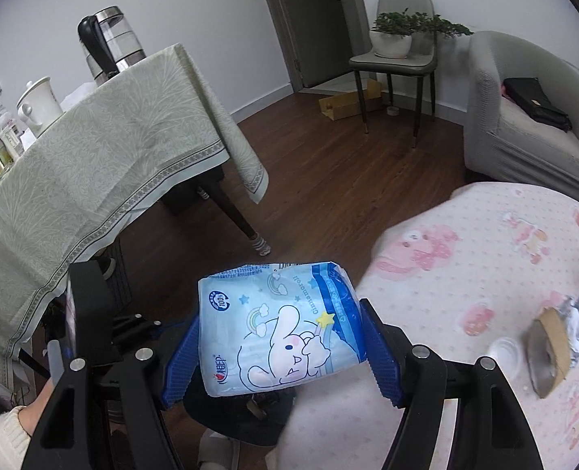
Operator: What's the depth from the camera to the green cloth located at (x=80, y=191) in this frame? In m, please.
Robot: It's roughly 0.349 meters from the lens.
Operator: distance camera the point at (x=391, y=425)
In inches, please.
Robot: Estimated at 4.2 inches.
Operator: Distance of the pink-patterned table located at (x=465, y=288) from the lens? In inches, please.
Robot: Around 5.9 inches.
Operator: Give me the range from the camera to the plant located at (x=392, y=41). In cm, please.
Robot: Close to 85.5 centimeters.
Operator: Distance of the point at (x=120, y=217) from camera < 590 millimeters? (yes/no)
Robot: Yes
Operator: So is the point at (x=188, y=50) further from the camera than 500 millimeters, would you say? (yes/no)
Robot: Yes
